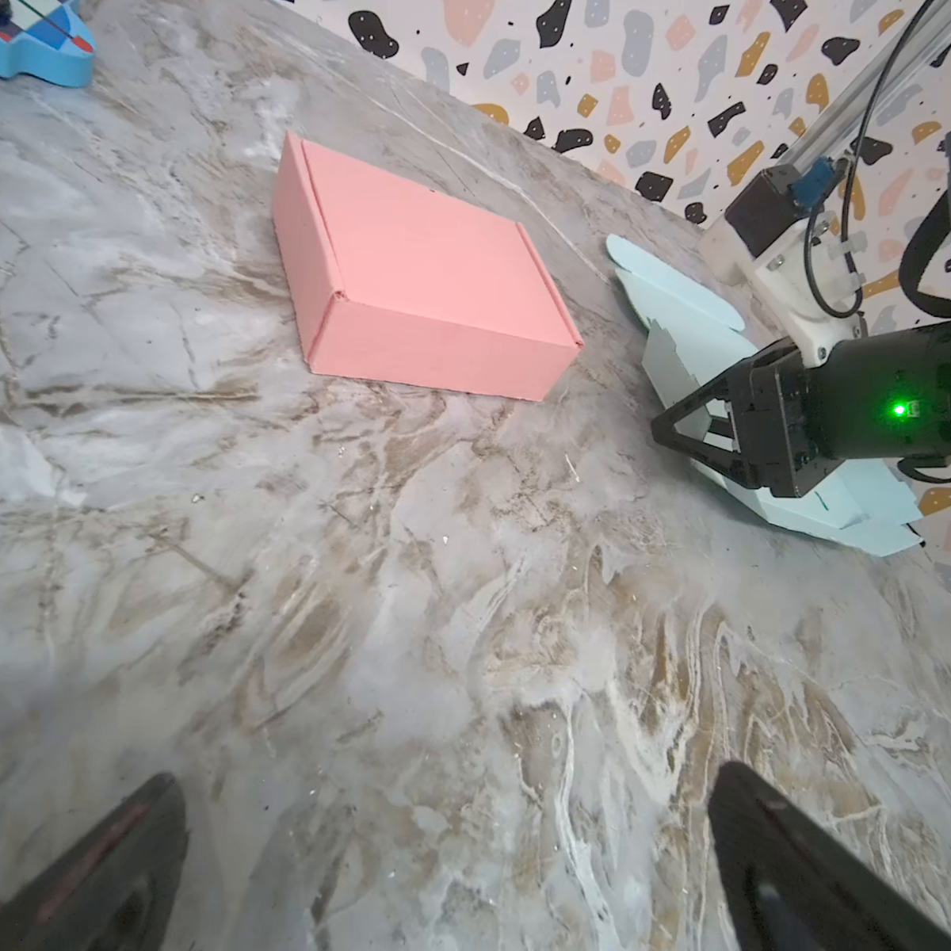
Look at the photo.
Query: If this photo were flipped top to bottom, which half would the blue toy appear in, right or left?
Result: left
Query: To move the blue toy away from the middle of the image, do I slide it left or right?
Result: left
